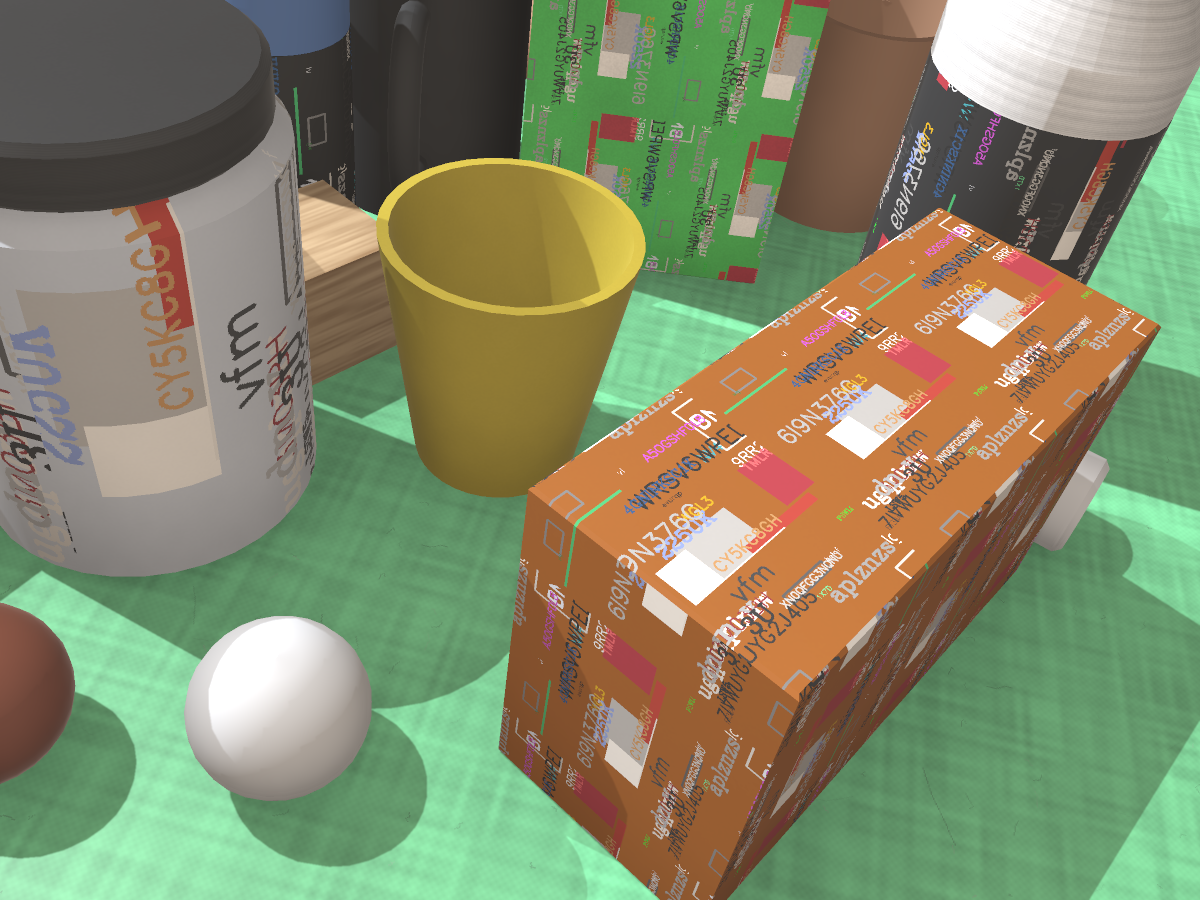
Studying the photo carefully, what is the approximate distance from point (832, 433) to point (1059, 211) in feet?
0.439

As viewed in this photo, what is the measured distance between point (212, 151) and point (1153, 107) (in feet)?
0.766

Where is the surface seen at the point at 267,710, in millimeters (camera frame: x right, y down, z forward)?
(-68, 53, 236)

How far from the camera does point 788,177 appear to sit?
17.57 inches

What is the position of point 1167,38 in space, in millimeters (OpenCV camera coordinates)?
(143, -104, 291)

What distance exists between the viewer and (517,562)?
1.043 feet

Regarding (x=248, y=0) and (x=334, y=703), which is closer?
(x=334, y=703)

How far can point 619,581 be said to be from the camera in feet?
0.674

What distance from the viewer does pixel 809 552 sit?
8.20 inches

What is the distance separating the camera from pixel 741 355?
0.245 meters

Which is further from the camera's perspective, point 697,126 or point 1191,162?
point 1191,162

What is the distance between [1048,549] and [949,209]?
103 mm

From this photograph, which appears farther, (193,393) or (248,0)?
(248,0)

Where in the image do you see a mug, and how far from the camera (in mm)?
[452,91], 389 mm

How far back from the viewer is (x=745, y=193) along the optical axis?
395 mm

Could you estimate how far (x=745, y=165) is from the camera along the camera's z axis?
388 millimetres

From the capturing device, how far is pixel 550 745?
0.256m

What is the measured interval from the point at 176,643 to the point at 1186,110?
530 mm

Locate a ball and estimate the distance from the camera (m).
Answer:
(278, 708), 0.236 m
